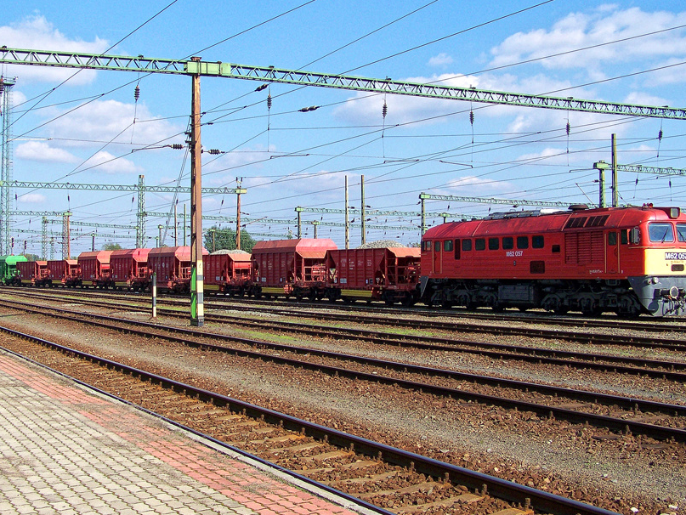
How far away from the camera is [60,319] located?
27653mm

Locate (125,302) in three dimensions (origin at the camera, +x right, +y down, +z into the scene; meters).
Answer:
(-12.51, 2.56, 38.70)

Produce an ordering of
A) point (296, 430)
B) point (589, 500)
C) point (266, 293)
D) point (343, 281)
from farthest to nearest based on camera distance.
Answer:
point (266, 293), point (343, 281), point (296, 430), point (589, 500)

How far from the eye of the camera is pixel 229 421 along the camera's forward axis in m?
9.56

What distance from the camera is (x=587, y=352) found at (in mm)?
15663

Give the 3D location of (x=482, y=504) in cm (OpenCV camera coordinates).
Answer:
(122, 217, 610)

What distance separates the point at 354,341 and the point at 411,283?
1482 centimetres

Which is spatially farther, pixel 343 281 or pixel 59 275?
pixel 59 275

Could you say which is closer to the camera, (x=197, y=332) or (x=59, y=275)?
(x=197, y=332)

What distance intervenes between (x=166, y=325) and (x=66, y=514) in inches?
736

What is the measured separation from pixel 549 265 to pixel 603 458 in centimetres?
1792

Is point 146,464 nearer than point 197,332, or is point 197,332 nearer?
point 146,464

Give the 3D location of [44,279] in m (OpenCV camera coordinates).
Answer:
(-30.27, 2.21, 67.99)

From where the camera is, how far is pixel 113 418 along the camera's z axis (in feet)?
31.1

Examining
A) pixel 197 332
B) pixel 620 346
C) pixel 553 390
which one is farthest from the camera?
pixel 197 332

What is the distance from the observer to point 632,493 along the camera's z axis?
652cm

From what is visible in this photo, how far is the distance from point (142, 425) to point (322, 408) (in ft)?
9.10

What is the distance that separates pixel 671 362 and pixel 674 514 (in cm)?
799

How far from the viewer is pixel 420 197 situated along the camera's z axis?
53.6 metres

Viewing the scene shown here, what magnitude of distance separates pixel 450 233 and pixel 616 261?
8.10 metres

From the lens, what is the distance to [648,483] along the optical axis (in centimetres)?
685

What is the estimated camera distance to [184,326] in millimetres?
23262

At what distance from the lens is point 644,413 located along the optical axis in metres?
9.66
